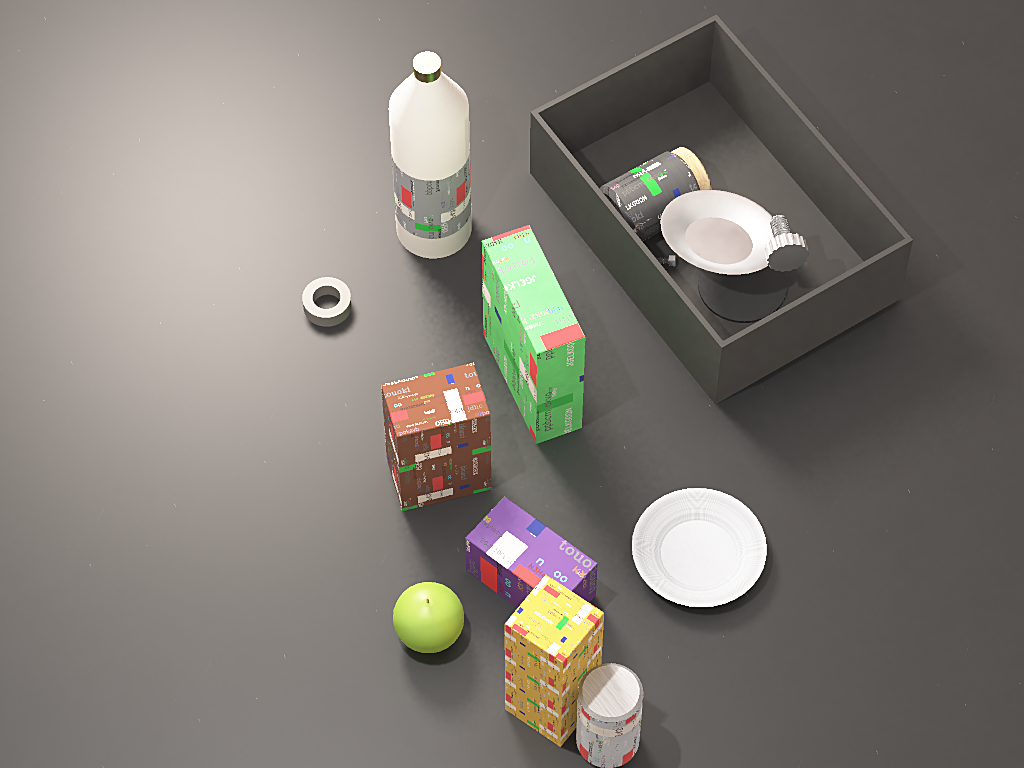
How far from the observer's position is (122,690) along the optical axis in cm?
301.5

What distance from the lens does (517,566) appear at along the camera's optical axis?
3.007 metres

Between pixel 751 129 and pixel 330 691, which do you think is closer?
pixel 330 691

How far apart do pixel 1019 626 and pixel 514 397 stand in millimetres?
611

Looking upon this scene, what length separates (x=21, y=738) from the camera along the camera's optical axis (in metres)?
2.986

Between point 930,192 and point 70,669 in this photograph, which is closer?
point 70,669

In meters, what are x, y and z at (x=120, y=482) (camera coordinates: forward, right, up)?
(3.146, -0.432, -0.109)

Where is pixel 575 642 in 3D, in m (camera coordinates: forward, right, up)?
(2.820, 0.063, -0.256)

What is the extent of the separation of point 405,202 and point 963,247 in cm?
65.2

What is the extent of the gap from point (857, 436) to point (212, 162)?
82.9 centimetres

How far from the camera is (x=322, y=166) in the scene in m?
3.369

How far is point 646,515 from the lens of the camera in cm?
310.3

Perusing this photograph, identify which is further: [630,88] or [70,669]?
[630,88]

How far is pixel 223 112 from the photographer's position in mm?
3411

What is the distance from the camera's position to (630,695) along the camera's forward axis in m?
2.877

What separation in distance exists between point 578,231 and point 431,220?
0.613ft

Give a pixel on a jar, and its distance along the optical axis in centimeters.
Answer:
(655, 189), 325.5 centimeters

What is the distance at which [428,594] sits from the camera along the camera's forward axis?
9.833 feet

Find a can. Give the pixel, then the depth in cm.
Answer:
[609,715], 286.6 cm
